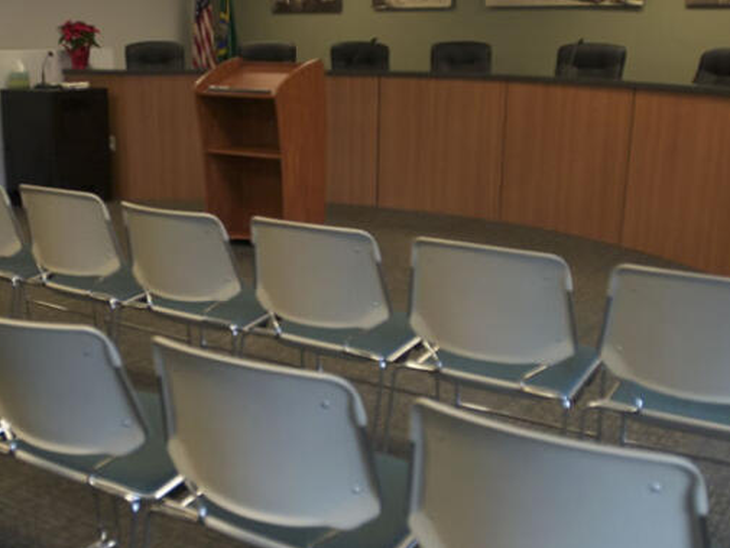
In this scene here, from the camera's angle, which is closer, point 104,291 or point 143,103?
point 104,291

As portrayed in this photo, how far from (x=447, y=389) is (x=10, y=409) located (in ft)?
7.17

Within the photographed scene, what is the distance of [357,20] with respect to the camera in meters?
11.4

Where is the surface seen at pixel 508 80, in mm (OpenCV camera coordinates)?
(1011, -1372, 7184)

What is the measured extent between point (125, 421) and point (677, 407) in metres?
1.49

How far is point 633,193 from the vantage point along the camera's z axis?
6.56m

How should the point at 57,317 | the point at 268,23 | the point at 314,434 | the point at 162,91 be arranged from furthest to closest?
the point at 268,23, the point at 162,91, the point at 57,317, the point at 314,434

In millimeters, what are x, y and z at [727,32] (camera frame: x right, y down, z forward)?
(3333, -2200, 9444)

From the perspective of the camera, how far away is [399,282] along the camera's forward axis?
5.75 metres

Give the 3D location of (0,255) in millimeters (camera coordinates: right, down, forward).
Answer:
(-1570, -79, 4064)

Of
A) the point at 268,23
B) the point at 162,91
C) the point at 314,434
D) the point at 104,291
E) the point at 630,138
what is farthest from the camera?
the point at 268,23

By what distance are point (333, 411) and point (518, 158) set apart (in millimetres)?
5724

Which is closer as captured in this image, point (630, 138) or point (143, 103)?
point (630, 138)

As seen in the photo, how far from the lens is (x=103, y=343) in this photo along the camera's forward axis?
6.42ft

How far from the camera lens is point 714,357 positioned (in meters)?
2.56

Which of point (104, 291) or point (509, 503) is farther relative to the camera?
point (104, 291)

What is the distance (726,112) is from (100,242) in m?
3.79

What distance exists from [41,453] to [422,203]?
5717 mm

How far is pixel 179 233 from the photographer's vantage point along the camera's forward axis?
3366 millimetres

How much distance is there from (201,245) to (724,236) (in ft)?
11.9

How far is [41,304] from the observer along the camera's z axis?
5.20 m

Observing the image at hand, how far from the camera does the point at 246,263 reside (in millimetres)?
6093

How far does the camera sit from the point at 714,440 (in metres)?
3.69
